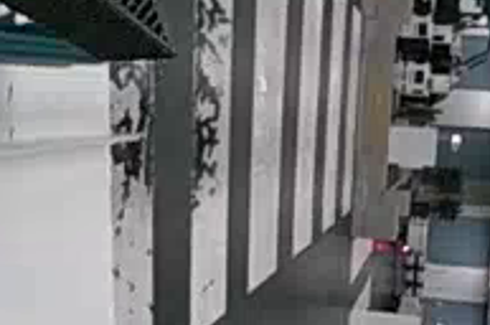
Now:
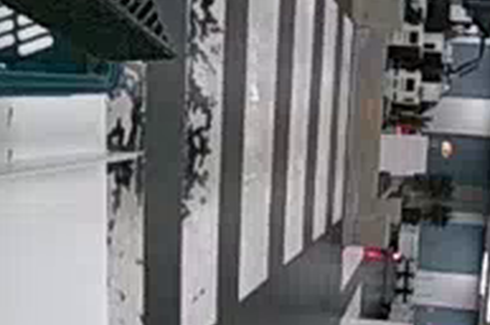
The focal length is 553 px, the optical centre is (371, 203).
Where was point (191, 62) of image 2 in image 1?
[199, 52]
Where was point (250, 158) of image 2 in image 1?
[258, 149]
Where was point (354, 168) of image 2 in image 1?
[362, 161]
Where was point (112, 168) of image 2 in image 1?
[122, 159]
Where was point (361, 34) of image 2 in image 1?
[370, 25]
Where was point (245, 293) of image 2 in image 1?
[253, 285]
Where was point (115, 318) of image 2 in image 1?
[124, 309]
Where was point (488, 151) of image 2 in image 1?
out of view
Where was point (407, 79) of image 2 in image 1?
[416, 71]
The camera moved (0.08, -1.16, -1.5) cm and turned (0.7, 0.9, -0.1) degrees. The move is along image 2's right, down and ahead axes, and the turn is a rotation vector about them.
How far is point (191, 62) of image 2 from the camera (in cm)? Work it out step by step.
Match in image 1: (199, 52)
Lens distortion: small
Without the rotation = (199, 52) rotated by (-0.7, -0.9, 0.1) degrees = (190, 58)
Shift in y = 58 - 62 = -4 px, too small to triangulate
Estimated depth ≈ 243.5 cm
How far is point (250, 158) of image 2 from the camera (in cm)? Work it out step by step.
Match in image 1: (258, 149)
Lens distortion: small
Without the rotation = (258, 149) rotated by (-0.7, -0.9, 0.1) degrees = (249, 155)
Shift in y = 155 - 158 = -3 px, too small to triangulate
Estimated depth ≈ 327.7 cm
